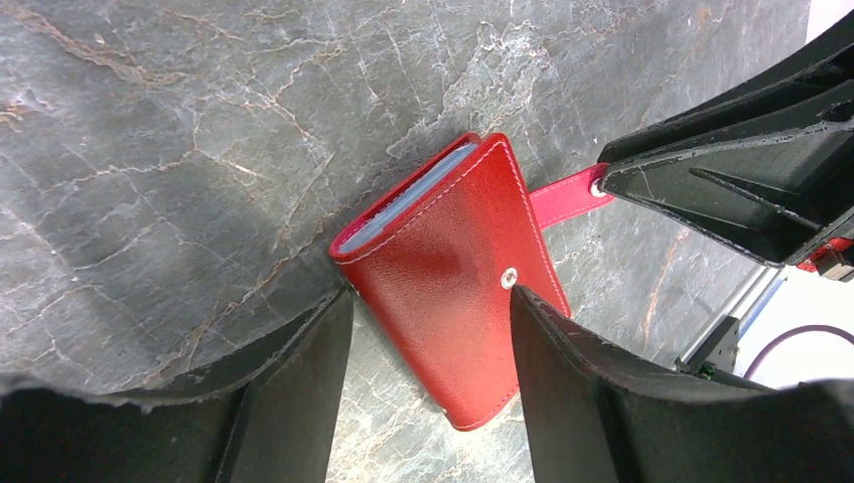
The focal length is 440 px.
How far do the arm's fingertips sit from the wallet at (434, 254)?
About 0.6 in.
